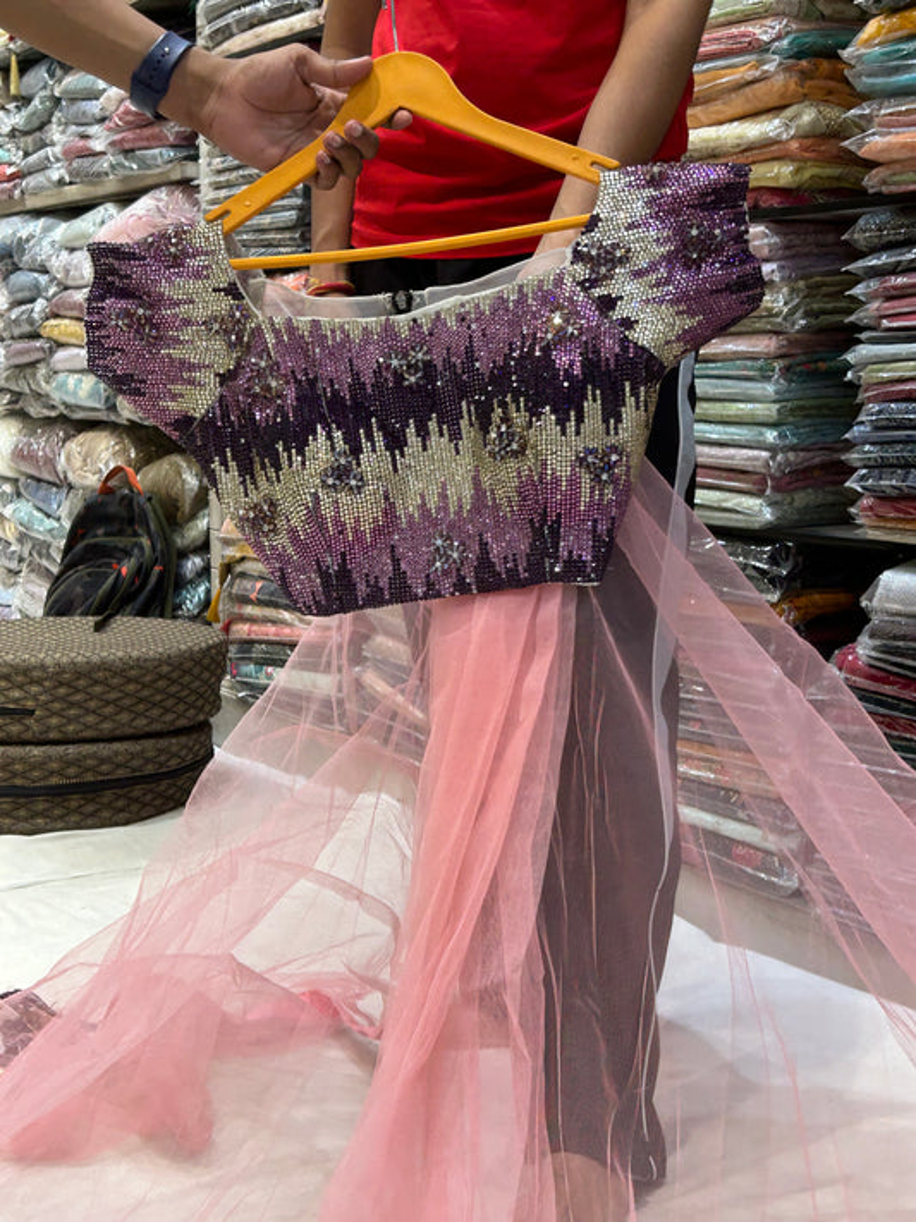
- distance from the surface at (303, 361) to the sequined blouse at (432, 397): 13cm
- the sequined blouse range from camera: 198cm
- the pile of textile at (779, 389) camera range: 290cm
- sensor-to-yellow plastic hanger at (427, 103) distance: 195cm
